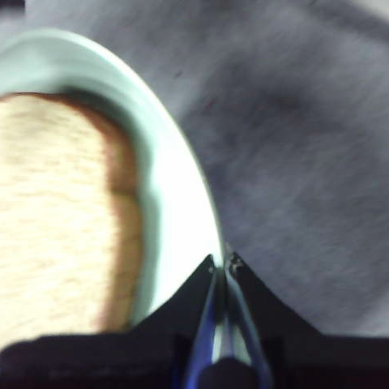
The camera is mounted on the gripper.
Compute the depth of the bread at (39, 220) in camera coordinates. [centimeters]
It's 18.1 centimeters away.

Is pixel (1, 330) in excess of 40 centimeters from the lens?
no

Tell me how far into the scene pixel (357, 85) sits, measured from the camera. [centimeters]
It's 23.3 centimeters away.

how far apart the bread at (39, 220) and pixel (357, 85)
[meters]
The distance is about 0.205 meters.

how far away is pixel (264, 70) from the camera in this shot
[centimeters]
Maybe 27.2 centimeters.

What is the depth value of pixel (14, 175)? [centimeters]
Depth: 18.5 centimeters.

